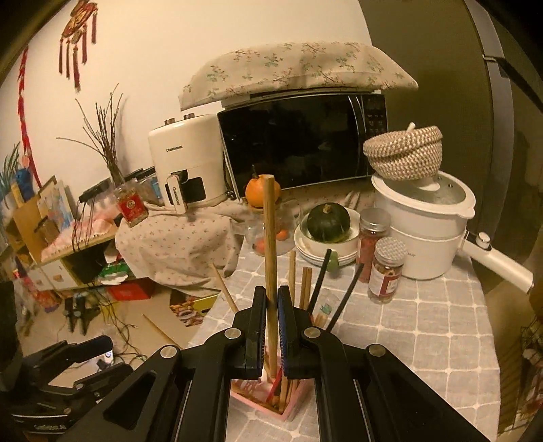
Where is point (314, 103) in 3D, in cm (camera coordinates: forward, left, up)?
(42.6, -10.1, 33.0)

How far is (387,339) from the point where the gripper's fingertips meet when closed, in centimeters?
28.4

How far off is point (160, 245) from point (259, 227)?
360 mm

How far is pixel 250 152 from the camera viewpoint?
0.49 meters

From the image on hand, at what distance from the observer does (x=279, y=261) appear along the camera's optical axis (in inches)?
19.71

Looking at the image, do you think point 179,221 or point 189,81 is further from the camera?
point 179,221

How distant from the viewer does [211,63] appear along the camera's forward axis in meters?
0.34

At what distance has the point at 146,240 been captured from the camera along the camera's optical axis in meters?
0.61

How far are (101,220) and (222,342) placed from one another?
0.97 meters

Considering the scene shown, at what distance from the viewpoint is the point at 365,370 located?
64 mm

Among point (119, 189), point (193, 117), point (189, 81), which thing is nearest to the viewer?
point (189, 81)

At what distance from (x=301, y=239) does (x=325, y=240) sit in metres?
0.06

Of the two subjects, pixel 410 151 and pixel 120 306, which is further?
pixel 120 306

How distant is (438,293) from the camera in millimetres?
317

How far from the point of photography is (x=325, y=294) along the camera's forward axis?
1.306 feet

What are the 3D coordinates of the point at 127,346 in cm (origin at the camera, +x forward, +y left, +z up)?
(66.8, 64.3, -47.6)

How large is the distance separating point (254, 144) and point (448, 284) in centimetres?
55.9

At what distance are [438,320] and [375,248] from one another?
0.656ft

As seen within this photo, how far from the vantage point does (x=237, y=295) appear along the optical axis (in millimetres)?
438

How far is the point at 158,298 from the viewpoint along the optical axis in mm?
897

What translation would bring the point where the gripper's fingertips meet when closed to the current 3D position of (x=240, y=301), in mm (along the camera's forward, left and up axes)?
(294, 70, -94)

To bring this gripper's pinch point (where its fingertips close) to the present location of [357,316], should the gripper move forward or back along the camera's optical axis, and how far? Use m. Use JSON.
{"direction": "forward", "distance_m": 0.212}

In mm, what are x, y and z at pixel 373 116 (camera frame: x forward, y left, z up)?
(440, -267, 326)

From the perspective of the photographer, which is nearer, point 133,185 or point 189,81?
point 189,81

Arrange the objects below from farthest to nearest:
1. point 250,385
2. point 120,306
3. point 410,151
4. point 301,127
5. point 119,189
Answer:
point 120,306 → point 119,189 → point 301,127 → point 410,151 → point 250,385

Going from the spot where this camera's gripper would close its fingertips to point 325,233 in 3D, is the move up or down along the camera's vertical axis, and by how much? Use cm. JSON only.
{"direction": "up", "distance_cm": 4.7}

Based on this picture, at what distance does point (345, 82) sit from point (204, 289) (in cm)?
77.7
